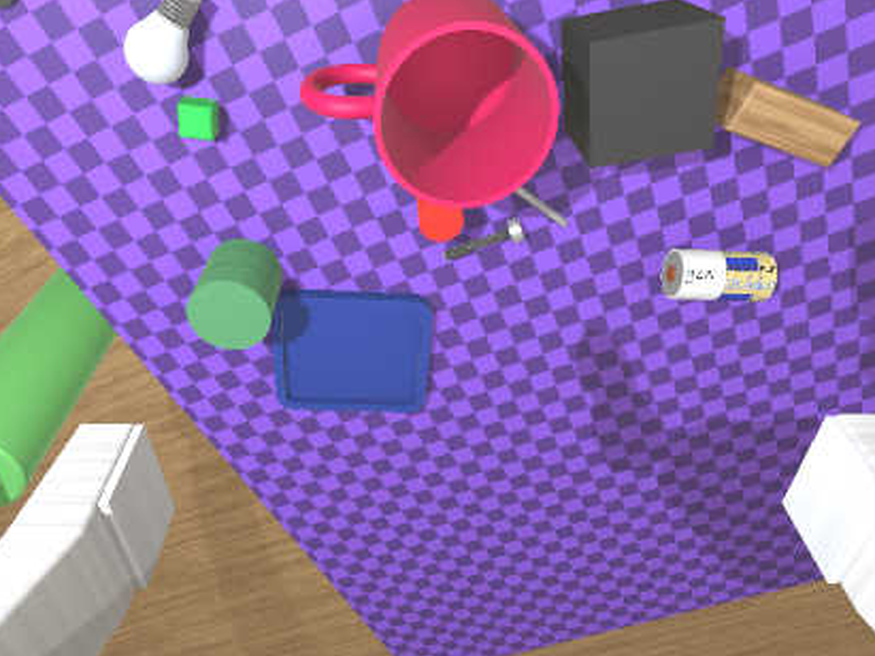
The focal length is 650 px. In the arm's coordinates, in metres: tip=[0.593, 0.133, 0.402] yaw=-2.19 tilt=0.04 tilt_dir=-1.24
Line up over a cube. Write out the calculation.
Cube: at (641, 79)
Spot straight below the gripper: (415, 54)
Offset right in the picture: about 0.107 m
Offset up in the picture: about -0.002 m
Picture right, in the arm's axes = (cos(yaw), sin(yaw)) = (cos(-2.19), sin(-2.19)) = (-0.580, -0.814)
Picture up, in the arm's axes = (-sin(yaw), cos(yaw)) = (0.814, -0.580)
Move = offset right * picture right + offset up * picture up = 0.107 * (-0.580, -0.814) + (-0.002) * (0.814, -0.580) = (-0.064, -0.086) m
Target = tip + move = (0.593, 0.133) + (-0.064, -0.086) = (0.529, 0.047) m
Distance to move = sqrt((-0.064)^2 + (-0.086)^2) = 0.107 m
Already lined up (within 0.02 m)? 0.107 >= 0.02, so no
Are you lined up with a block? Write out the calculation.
Block: at (199, 118)
Spot straight below the gripper: (415, 54)
Offset right in the picture: about -0.123 m
Offset up in the picture: about -0.026 m
Picture right, in the arm's axes = (cos(yaw), sin(yaw)) = (cos(-2.19), sin(-2.19)) = (-0.580, -0.814)
Picture up, in the arm's axes = (-sin(yaw), cos(yaw)) = (0.814, -0.580)
Move = offset right * picture right + offset up * picture up = -0.123 * (-0.580, -0.814) + (-0.026) * (0.814, -0.580) = (0.050, 0.115) m
Target = tip + move = (0.593, 0.133) + (0.050, 0.115) = (0.643, 0.248) m
Distance to move = sqrt(0.050^2 + 0.115^2) = 0.125 m
Lined up (within 0.02 m)? 0.125 >= 0.02, so no
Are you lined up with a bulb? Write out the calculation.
Bulb: at (162, 37)
Spot straight below the gripper: (415, 54)
Offset right in the picture: about -0.130 m
Offset up in the picture: about 0.018 m
Picture right, in the arm's axes = (cos(yaw), sin(yaw)) = (cos(-2.19), sin(-2.19)) = (-0.580, -0.814)
Picture up, in the arm's axes = (-sin(yaw), cos(yaw)) = (0.814, -0.580)
Move = offset right * picture right + offset up * picture up = -0.130 * (-0.580, -0.814) + 0.018 * (0.814, -0.580) = (0.090, 0.095) m
Target = tip + move = (0.593, 0.133) + (0.090, 0.095) = (0.683, 0.228) m
Distance to move = sqrt(0.090^2 + 0.095^2) = 0.131 m
Lined up (within 0.02 m)? 0.131 >= 0.02, so no
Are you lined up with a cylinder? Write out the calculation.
Cylinder: at (439, 220)
Spot straight below the gripper: (415, 54)
Offset right in the picture: about 0.011 m
Offset up in the picture: about -0.083 m
Picture right, in the arm's axes = (cos(yaw), sin(yaw)) = (cos(-2.19), sin(-2.19)) = (-0.580, -0.814)
Picture up, in the arm's axes = (-sin(yaw), cos(yaw)) = (0.814, -0.580)
Move = offset right * picture right + offset up * picture up = 0.011 * (-0.580, -0.814) + (-0.083) * (0.814, -0.580) = (-0.074, 0.039) m
Target = tip + move = (0.593, 0.133) + (-0.074, 0.039) = (0.519, 0.172) m
Distance to move = sqrt((-0.074)^2 + 0.039^2) = 0.084 m
Lined up (within 0.02 m)? 0.084 >= 0.02, so no
